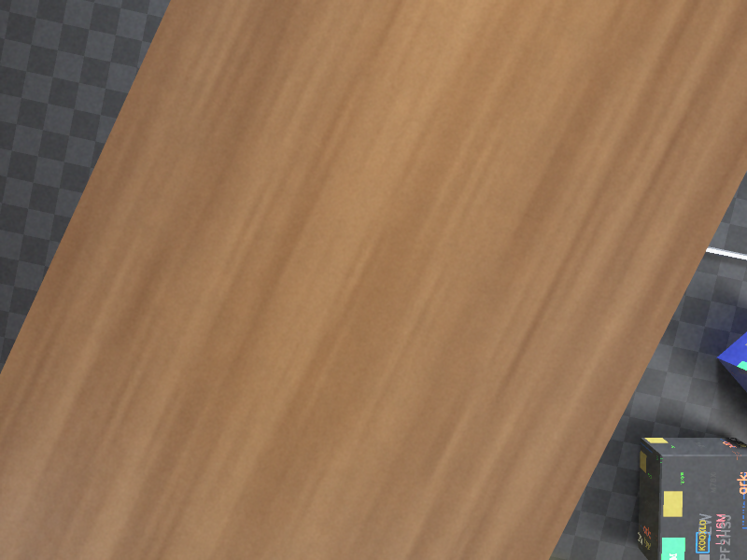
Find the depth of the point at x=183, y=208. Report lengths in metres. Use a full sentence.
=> In camera coordinates, the point at x=183, y=208 has a depth of 0.243 m.
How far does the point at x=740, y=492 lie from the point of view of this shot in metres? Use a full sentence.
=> By my estimate, the point at x=740, y=492 is 0.489 m from the camera.
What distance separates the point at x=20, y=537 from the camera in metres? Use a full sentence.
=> The depth of the point at x=20, y=537 is 0.250 m.
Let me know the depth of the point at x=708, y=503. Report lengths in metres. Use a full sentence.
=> Seen from the camera, the point at x=708, y=503 lies at a depth of 0.489 m.
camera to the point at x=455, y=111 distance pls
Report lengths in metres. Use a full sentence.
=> The point at x=455, y=111 lies at roughly 0.242 m from the camera.
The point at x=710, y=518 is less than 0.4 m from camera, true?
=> no
